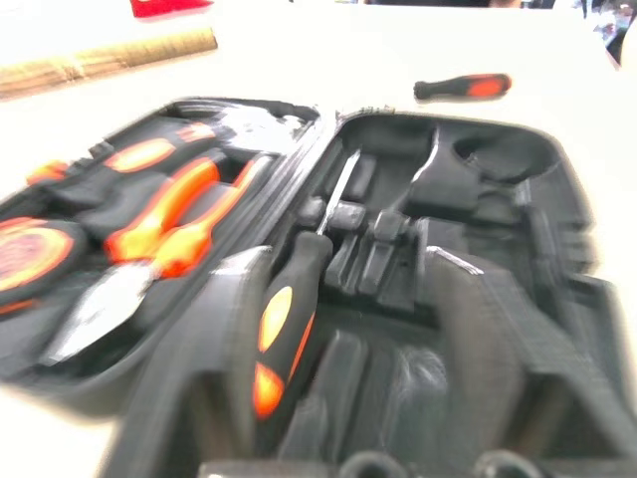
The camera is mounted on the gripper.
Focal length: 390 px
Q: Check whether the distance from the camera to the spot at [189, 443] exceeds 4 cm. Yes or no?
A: Yes
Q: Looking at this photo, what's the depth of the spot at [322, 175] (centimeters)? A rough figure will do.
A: Around 23 cm
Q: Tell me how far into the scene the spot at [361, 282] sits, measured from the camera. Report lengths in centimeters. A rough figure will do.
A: Around 17 cm
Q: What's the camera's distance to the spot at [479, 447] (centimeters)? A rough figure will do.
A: Around 8 cm
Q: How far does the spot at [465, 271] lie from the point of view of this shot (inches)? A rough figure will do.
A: Around 3 in
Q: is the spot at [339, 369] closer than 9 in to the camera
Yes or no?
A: Yes
